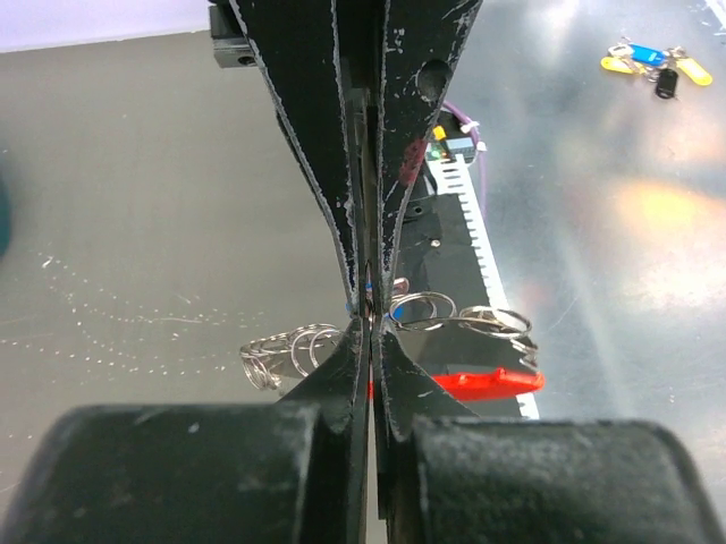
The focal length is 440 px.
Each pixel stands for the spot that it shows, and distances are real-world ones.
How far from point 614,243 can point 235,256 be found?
14.87 inches

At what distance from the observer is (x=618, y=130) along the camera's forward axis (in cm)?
49.7

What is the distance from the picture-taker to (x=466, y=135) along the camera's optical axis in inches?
19.54

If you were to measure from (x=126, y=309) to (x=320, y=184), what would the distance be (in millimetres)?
381

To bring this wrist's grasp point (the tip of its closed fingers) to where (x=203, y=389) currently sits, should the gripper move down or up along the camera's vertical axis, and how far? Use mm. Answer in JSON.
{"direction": "down", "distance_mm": 83}

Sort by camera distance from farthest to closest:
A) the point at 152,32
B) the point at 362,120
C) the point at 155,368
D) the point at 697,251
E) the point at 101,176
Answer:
the point at 152,32, the point at 101,176, the point at 697,251, the point at 155,368, the point at 362,120

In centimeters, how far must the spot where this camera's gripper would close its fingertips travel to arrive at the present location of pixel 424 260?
28.9

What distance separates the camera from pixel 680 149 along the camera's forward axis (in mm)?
485

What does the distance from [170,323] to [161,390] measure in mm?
62

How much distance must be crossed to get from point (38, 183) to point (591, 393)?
23.68 inches

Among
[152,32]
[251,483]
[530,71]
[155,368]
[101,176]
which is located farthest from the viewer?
[152,32]

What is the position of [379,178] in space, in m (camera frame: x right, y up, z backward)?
(0.003, 0.024, -0.114)

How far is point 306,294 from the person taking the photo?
42.4cm

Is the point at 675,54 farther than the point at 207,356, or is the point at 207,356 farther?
the point at 675,54

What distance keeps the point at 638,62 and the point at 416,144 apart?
577 mm

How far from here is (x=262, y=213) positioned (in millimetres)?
463

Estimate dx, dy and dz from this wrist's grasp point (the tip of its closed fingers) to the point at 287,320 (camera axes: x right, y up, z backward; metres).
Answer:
(-0.077, -0.025, -0.264)

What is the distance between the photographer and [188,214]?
463 mm

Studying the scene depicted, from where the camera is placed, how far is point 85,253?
445 millimetres

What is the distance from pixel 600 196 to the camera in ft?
1.512

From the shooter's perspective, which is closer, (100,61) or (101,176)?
(101,176)

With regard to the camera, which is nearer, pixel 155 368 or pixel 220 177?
pixel 155 368

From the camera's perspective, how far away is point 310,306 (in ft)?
1.373

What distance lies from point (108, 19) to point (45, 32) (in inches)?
3.25

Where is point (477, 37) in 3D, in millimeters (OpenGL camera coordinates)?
(139, 301, -564)

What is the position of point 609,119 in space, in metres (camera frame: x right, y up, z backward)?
(0.277, 0.176, -0.505)

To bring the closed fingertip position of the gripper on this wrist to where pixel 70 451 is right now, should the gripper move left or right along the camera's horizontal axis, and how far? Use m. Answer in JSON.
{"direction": "left", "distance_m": 0.023}
